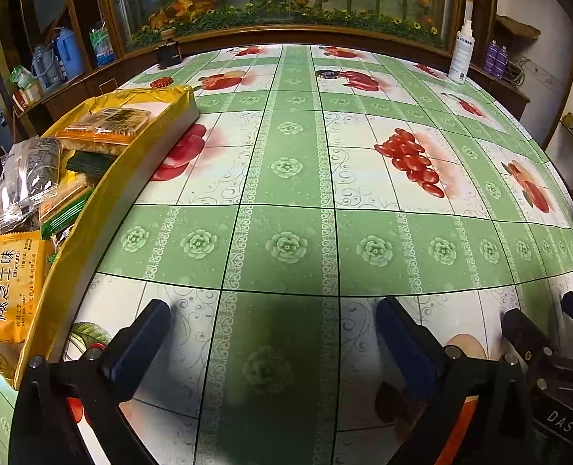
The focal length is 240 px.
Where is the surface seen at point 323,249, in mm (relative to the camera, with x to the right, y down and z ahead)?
(21, 10, 137)

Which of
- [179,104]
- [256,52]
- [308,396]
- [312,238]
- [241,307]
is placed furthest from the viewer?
[256,52]

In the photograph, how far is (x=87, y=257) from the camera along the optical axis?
0.377ft

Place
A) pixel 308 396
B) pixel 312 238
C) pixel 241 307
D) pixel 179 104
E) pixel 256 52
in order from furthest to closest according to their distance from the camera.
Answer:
1. pixel 256 52
2. pixel 179 104
3. pixel 312 238
4. pixel 241 307
5. pixel 308 396

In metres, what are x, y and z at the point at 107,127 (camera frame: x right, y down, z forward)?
(-0.129, -0.077, 0.130)

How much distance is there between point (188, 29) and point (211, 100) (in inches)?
42.82

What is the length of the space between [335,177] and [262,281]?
0.093 m

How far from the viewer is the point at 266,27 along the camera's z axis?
83.4cm

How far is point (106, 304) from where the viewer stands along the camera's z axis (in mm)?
113

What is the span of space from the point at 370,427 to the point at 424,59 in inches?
57.41

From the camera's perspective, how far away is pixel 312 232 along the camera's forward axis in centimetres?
14.4

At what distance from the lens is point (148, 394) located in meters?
0.086

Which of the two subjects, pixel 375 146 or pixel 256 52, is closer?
pixel 375 146

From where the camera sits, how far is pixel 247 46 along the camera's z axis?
0.434 m

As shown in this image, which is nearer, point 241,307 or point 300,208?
point 241,307

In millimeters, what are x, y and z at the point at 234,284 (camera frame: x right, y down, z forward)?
(-27, 27, 124)

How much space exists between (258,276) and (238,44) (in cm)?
121.8

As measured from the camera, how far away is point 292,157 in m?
0.185

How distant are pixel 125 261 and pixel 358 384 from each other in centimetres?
15.0

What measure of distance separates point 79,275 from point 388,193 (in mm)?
214

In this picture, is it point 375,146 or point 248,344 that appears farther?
point 375,146

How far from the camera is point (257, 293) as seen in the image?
0.122 meters

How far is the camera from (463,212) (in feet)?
0.505
